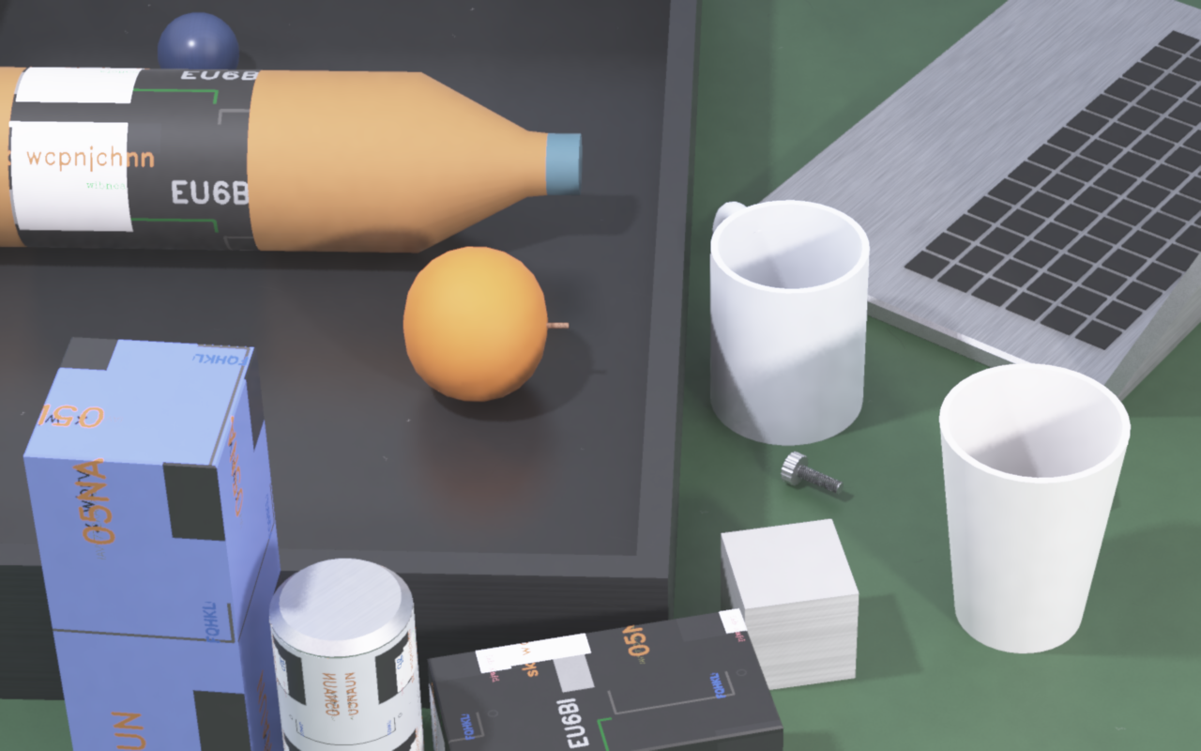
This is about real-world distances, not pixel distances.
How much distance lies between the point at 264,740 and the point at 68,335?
13.51 inches

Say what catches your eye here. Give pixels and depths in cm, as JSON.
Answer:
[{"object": "cup", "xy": [1027, 522], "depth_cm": 126.8}, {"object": "mug", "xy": [787, 336], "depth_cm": 139.7}]

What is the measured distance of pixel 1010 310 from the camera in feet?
4.892

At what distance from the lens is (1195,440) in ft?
4.701

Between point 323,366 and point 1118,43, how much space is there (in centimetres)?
48.1

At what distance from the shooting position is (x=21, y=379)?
1479 millimetres

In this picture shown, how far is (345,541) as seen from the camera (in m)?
1.384

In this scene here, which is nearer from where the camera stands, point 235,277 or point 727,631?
point 727,631

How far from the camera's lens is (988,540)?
4.213ft

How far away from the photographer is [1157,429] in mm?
1440

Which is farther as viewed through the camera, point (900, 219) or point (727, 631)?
point (900, 219)

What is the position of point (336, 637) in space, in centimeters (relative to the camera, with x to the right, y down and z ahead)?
(-9.6, 9.5, 114.3)

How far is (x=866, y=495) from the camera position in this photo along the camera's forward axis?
1407mm

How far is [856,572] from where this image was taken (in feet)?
4.484

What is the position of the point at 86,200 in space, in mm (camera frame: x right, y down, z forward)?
(-246, -84, 1507)

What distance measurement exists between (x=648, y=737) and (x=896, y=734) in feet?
0.467

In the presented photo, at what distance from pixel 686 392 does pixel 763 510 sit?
0.090 m

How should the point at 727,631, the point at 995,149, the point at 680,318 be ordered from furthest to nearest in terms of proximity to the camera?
the point at 995,149 → the point at 680,318 → the point at 727,631
